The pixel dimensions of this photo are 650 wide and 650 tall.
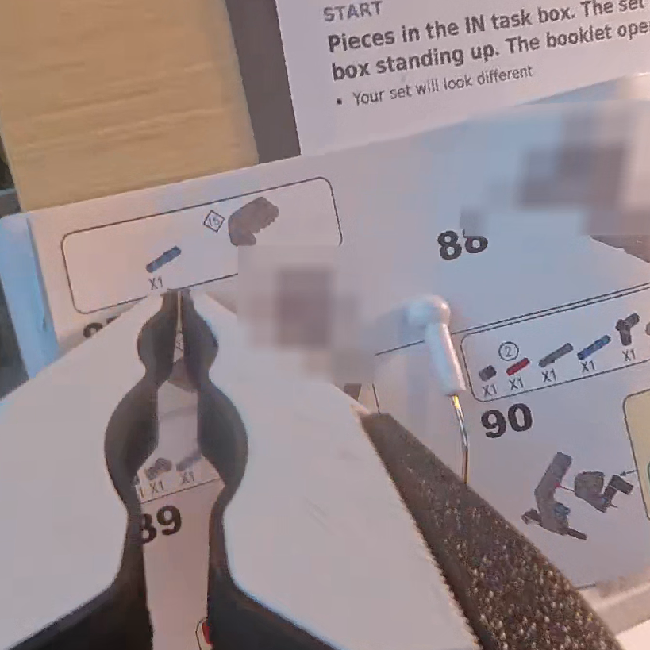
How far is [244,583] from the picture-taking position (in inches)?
2.74

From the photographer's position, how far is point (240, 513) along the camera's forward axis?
78 millimetres

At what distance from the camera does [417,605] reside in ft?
0.234

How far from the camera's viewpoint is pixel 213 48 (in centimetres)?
15.3

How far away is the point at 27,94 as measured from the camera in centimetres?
13.4

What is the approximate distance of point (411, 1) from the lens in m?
0.175

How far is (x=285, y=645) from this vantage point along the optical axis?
67 mm
